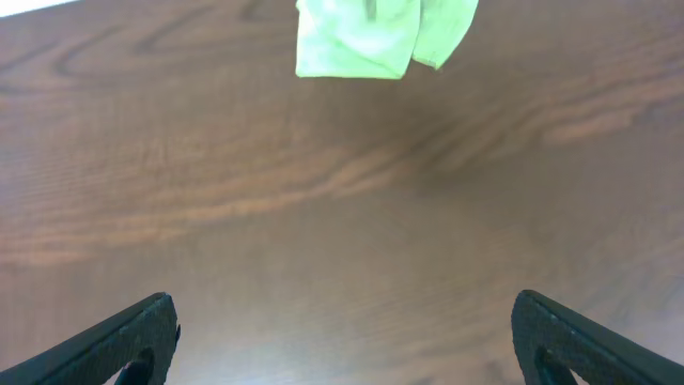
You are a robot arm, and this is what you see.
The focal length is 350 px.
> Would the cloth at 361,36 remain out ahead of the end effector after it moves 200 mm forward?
yes
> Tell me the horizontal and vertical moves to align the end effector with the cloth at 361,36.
right by 23 mm, then up by 67 mm
